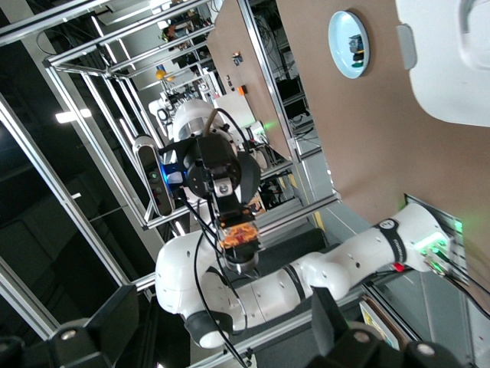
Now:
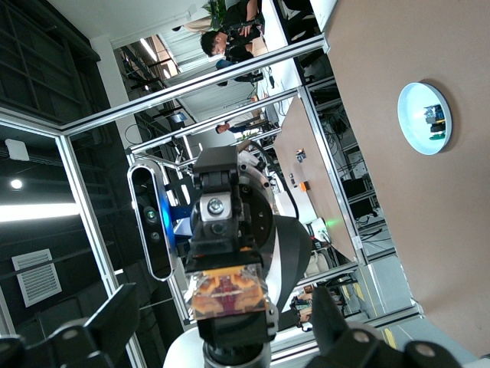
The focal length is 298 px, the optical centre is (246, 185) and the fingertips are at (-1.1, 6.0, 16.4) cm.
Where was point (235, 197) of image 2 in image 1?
[231, 178]
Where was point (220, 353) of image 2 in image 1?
[236, 258]
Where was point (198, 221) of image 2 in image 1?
[213, 195]
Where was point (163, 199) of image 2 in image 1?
[161, 164]
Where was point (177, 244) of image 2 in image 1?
[172, 192]
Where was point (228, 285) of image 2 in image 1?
[240, 230]
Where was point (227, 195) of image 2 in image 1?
[228, 180]
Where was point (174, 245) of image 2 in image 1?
[171, 192]
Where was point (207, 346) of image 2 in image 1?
[228, 256]
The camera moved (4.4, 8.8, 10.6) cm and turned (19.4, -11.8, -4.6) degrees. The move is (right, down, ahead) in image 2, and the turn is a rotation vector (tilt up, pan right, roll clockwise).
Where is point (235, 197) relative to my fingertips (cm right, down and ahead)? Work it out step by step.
Match in image 1: (231, 178)
Lens distortion: small
With the camera's turn undone = (231, 178) rotated by (-19.4, 11.8, 4.6) degrees = (290, 284)
Shift in y = 284 − 197 = 87 px
Pixels from centre = 284 − 185 = 99 px
Depth = (focal length × move down − pixels from centre × move ahead) / shift = (298 × 8.8 − 99 × 10.6) / 87 = (2622.4 − 1049.4) / 87 = 1573 / 87 = 18.1 cm
Right of the camera = (x − centre x) × depth / focal length = (235 − 246) × 18.1 / 298 = -0.7 cm
Down from the camera = (y − centre y) × depth / focal length = (197 − 185) × 18.1 / 298 = 0.7 cm
From the fingertips = (right, down, depth) − fingertips = (-0.7, 0.7, 18.1) − (-1.1, 6.0, 16.4) = (0.4, -5.3, 1.7) cm
Would the fingertips close on that exact spot? no
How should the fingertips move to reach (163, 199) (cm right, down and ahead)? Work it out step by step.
Match in image 1: (161, 164)
Lens distortion: small
With the camera's turn undone = (161, 164) rotated by (-19.4, 11.8, 4.6) degrees = (221, 262)
Shift in y = 262 − 199 = 63 px
Pixels from centre = 262 − 185 = 77 px
Depth = (focal length × move down − pixels from centre × move ahead) / shift = (298 × 8.8 − 77 × 10.6) / 63 = (2622.4 − 816.2) / 63 = 1806.2 / 63 = 28.7 cm
Right of the camera = (x − centre x) × depth / focal length = (163 − 246) × 28.7 / 298 = -8.0 cm
Down from the camera = (y − centre y) × depth / focal length = (199 − 185) × 28.7 / 298 = 1.3 cm
From the fingertips = (right, down, depth) − fingertips = (-8.0, 1.3, 28.7) − (-1.1, 6.0, 16.4) = (-6.9, -4.7, 12.3) cm
Would the fingertips close on that exact spot? no
